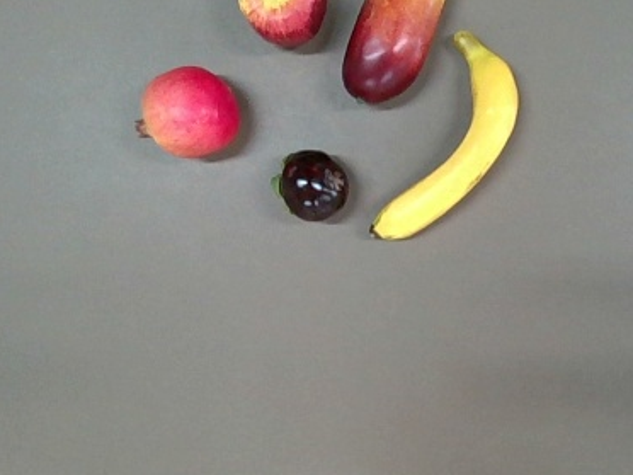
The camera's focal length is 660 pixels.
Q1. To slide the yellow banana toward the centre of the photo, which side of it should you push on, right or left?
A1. right

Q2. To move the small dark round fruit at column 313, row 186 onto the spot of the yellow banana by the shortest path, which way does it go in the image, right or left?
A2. right

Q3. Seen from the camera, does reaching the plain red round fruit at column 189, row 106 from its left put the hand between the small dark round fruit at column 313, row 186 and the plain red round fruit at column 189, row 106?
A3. no

